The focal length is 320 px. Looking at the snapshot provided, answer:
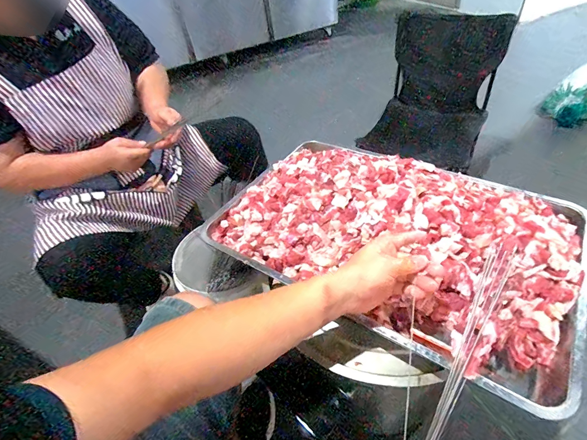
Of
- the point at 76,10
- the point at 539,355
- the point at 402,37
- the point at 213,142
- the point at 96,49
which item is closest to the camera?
the point at 539,355

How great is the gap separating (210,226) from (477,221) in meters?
0.46

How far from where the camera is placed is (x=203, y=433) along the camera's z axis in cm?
41.8

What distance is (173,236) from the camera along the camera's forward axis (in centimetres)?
94.3

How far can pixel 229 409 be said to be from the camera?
443 mm

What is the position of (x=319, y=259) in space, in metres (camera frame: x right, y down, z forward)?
(0.042, 0.062, 0.507)

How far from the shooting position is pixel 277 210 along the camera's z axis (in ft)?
1.96

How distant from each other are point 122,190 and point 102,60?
296 mm

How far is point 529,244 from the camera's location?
0.47 m

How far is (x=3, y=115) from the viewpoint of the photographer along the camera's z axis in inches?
28.83

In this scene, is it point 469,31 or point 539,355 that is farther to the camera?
point 469,31

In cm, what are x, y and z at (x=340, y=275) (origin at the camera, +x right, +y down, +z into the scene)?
(5.8, 6.7, 38.7)

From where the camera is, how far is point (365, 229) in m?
0.48

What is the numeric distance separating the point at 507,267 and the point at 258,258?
15.71 inches

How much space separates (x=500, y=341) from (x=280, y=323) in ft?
1.01

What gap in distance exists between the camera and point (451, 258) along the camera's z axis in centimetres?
47.1

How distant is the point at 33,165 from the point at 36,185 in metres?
0.05

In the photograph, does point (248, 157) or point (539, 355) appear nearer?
point (539, 355)

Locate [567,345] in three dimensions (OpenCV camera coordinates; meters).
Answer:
(0.349, 0.159, 0.395)

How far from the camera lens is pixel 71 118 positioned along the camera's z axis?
771 mm

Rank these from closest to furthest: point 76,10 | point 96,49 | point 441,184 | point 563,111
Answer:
point 441,184 → point 76,10 → point 96,49 → point 563,111

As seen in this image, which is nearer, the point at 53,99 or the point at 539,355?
the point at 539,355

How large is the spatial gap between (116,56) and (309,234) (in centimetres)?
65.5
